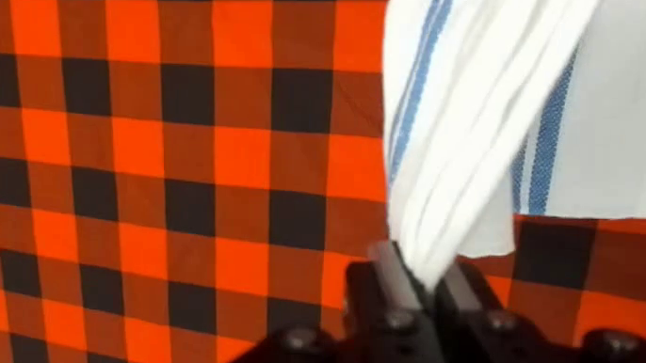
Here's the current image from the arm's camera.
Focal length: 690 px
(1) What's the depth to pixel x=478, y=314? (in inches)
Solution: 5.3in
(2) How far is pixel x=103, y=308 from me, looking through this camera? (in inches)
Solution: 21.6in
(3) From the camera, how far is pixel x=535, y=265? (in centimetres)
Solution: 42.6cm
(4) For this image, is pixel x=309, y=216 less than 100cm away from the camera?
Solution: yes
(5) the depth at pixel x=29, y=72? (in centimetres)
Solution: 50.5cm
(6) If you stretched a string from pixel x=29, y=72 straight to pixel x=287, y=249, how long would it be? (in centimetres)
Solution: 23.4cm
